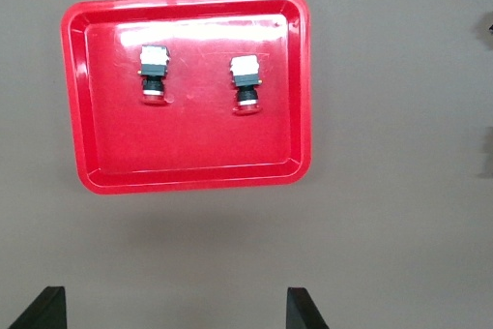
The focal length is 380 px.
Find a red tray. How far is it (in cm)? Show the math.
Position in the image: (184, 144)
Edges: (69, 99), (310, 85)
Size in the image = √((310 - 69)² + (99 - 85)²) = 241 px
Physical size ≈ 33.0 cm
Depth = focal length · physical size / size in the image = 380 · 33.0 / 241 = 52.0 cm
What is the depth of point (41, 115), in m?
0.540
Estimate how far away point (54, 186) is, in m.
0.560
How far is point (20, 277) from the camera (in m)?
0.586
